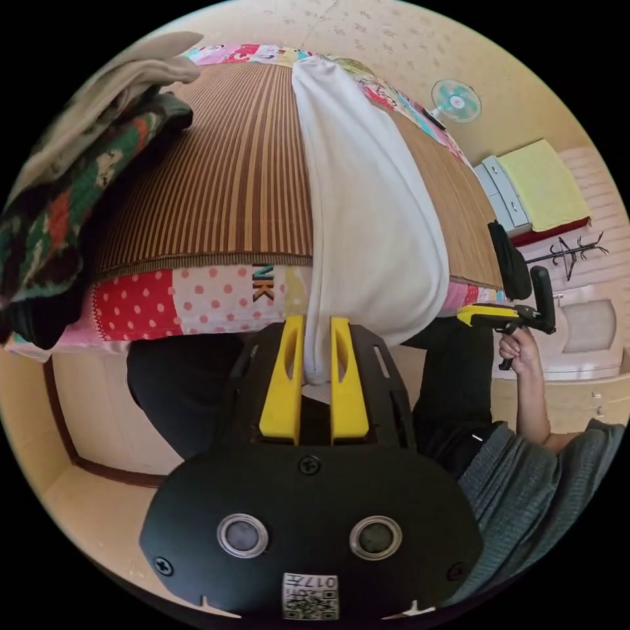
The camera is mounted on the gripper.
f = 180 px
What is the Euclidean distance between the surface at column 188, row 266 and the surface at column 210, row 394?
About 184 millimeters.
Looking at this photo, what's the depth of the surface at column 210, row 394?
Looks like 228 millimeters.
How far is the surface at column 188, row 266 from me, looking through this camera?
The camera is 210 millimeters from the surface at column 188, row 266.
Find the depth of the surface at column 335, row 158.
318 millimeters.
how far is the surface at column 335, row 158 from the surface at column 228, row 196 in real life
Straight line: 261 millimeters.
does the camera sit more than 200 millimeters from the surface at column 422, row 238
Yep
